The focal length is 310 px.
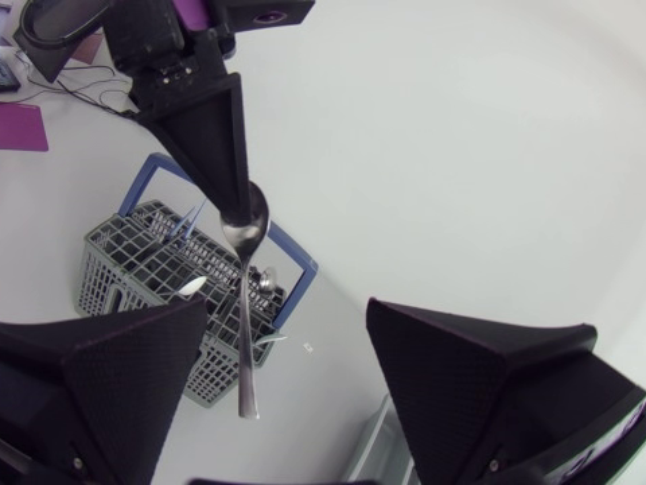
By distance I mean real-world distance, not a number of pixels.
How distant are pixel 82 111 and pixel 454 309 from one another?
3.729ft

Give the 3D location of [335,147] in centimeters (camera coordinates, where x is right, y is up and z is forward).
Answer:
(3.6, 24.7, 77.6)

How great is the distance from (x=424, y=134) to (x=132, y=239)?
0.66 meters

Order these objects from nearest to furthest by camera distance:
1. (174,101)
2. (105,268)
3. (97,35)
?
(174,101)
(105,268)
(97,35)

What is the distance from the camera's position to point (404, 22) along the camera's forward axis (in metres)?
0.65

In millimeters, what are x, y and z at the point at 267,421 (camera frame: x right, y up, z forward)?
(-67, -237, 351)

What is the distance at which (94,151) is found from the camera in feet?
1.74

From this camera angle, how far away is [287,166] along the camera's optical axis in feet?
2.75

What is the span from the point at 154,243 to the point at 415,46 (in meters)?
0.76

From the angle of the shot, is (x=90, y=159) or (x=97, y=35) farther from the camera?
(x=97, y=35)

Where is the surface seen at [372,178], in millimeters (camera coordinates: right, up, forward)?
(124, 157, 745)

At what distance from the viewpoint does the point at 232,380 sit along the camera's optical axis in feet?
0.93

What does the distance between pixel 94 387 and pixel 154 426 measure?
3.1 cm

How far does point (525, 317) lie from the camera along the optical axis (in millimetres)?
611

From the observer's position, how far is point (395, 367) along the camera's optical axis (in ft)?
0.29

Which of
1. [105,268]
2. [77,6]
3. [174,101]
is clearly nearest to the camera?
[174,101]

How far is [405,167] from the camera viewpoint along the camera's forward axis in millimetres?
709

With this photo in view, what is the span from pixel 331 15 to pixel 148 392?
0.98 meters

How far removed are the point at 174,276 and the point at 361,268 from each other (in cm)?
55.3

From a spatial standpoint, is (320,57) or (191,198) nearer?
(191,198)

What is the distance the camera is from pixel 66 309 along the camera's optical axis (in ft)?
0.87

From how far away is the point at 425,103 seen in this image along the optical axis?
66.8cm

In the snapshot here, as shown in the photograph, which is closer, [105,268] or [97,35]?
[105,268]
